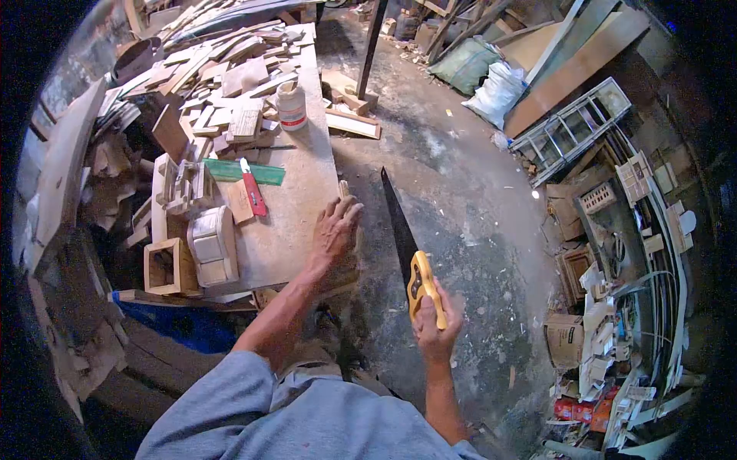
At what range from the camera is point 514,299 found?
4.987 ft

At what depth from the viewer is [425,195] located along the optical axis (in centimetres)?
165.0

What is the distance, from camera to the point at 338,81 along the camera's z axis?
1.66 meters

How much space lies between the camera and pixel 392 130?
1.77m

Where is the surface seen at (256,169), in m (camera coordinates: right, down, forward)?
(-0.291, -0.168, 0.512)

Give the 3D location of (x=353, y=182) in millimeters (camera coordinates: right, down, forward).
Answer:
(-139, -370, 1550)

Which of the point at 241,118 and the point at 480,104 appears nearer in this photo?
the point at 241,118

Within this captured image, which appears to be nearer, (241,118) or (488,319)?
(241,118)

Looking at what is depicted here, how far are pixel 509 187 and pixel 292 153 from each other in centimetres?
198.0

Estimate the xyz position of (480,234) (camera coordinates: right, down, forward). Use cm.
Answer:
(78.7, -2.5, 163.5)

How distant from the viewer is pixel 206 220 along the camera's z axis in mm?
396

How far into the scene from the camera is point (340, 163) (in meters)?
1.58

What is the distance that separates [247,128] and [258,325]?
461mm

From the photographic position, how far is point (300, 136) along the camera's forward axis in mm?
576

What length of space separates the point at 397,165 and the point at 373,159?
0.638 feet

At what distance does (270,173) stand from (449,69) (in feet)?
7.33

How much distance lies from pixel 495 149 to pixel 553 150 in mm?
590

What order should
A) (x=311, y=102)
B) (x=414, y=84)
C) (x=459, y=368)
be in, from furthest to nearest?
(x=414, y=84), (x=459, y=368), (x=311, y=102)

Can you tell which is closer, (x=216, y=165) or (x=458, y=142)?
(x=216, y=165)

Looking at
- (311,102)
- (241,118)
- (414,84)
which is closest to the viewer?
(241,118)

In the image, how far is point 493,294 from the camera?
1503 mm

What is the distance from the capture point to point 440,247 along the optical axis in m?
1.54

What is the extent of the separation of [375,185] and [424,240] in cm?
49.4
